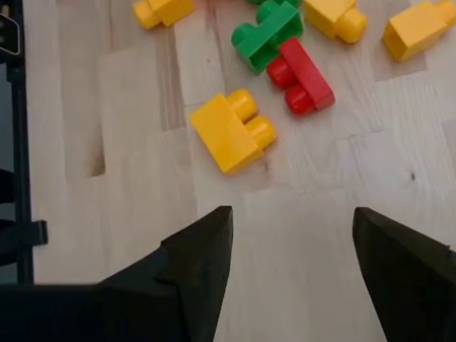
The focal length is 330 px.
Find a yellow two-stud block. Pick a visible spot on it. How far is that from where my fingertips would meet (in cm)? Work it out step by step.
Where the fingertips would meet: at (297, 217), depth: about 10.9 cm
Yellow two-stud block: at (164, 6), depth: about 32.2 cm
Ahead = object depth - fingertip depth = 32.2 - 10.9 = 21.3 cm
Right of the fingertips: about -11.1 cm
Down from the fingertips: about -17.2 cm
Distance = sqrt(ahead^2 + right^2 + down^2) = sqrt(21.3^2 + (-11.1)^2 + (-17.2)^2) = 29.5 cm
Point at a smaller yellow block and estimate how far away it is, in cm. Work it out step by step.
Pixel: (419, 25)
Edge pixels: (411, 7), (432, 44)
Size in the image = sqrt((432 - 411)^2 + (44 - 7)^2) = 43 px
True size: about 3.7 cm
Depth = focal length * true size / size in the image = 330 * 3.7 / 43 = 28.4 cm
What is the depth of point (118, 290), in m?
0.037
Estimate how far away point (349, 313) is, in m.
0.278
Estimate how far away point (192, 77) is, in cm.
33.6
